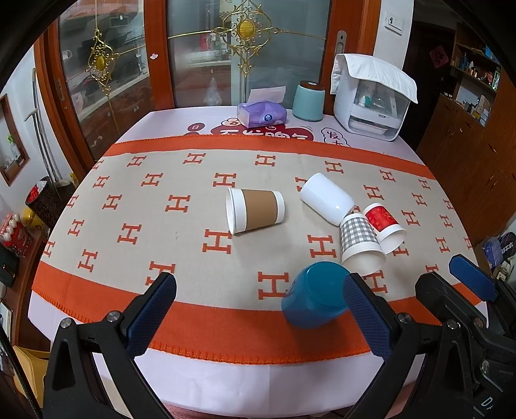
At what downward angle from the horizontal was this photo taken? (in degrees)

49

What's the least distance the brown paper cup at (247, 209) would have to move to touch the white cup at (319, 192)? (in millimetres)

50

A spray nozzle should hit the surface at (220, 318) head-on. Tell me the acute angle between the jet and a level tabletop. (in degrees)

90

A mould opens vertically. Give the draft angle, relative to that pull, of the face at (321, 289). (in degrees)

86

